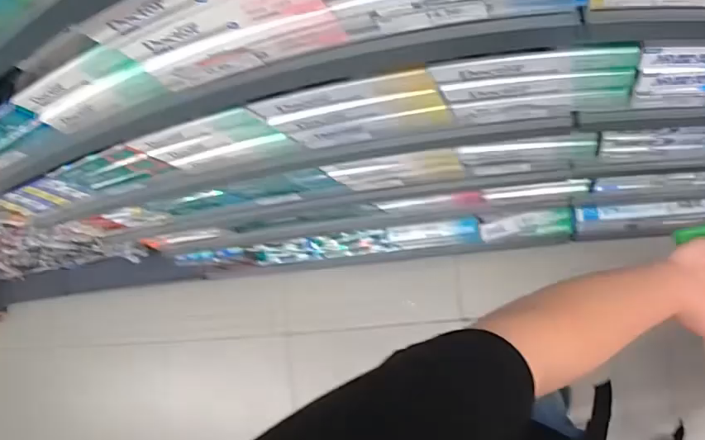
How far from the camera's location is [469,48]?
1.679ft

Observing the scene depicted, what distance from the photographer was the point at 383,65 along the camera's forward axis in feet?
1.816

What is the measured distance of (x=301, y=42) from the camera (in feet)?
1.629

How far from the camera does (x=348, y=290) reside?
66.33 inches

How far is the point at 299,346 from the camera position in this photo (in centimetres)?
169.7

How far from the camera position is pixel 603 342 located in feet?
1.120

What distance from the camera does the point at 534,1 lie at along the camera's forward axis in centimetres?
40.5

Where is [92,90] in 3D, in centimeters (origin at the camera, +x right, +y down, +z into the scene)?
(-34.3, -16.4, 57.2)

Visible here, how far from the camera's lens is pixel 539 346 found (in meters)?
0.307

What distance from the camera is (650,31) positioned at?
0.438 meters

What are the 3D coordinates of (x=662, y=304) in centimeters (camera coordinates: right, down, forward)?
(27.8, 7.6, 39.3)
